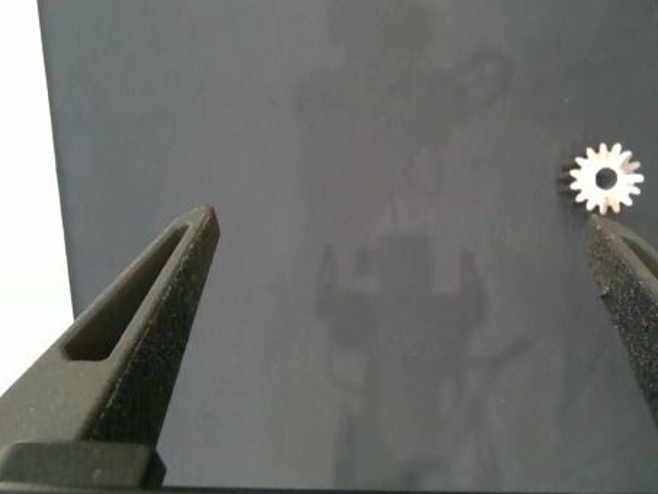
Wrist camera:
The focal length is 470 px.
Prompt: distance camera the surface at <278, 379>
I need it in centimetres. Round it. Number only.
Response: 40

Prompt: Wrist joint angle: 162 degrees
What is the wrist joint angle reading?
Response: 162 degrees

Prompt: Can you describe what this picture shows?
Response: Two dark gripper fingers reach over a dark grey surface with a small pale gear on the right and a bright white area along the left edge.

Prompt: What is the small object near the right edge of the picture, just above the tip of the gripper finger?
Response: A small toothed gear

